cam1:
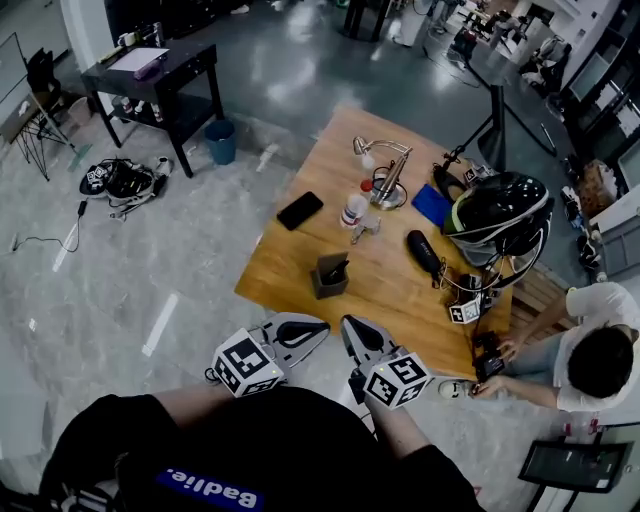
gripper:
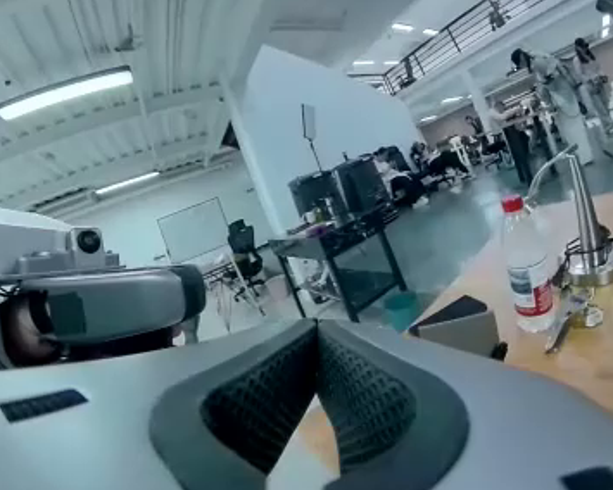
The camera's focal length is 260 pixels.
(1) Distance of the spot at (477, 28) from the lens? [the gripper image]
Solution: 3.34 m
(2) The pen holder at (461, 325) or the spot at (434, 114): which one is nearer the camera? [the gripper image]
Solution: the pen holder at (461, 325)
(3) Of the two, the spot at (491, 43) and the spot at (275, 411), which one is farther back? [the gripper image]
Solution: the spot at (491, 43)
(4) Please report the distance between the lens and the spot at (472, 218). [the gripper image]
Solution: 2.52 m
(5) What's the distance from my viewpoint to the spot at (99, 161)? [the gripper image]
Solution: 3.69 m
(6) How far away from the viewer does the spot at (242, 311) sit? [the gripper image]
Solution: 3.55 m
